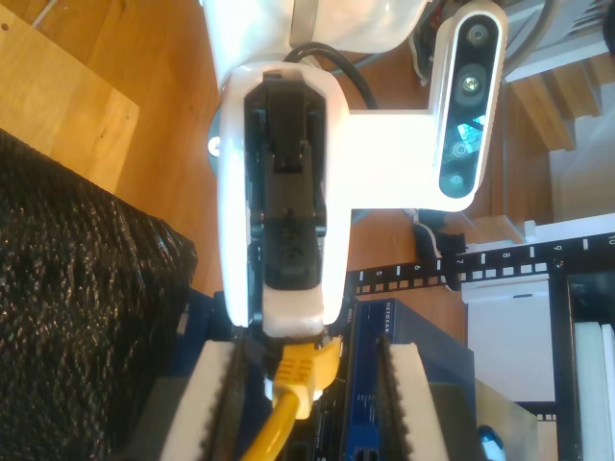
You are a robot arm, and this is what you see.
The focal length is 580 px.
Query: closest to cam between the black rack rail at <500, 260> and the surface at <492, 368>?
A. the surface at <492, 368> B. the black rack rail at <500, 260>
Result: B
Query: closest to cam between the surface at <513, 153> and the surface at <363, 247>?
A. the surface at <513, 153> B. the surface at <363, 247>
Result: B
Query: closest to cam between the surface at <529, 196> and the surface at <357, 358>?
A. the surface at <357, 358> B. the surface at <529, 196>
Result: A
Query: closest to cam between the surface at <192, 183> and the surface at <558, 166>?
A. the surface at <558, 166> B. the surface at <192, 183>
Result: B
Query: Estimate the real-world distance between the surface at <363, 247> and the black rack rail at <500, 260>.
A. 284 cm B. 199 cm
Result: B
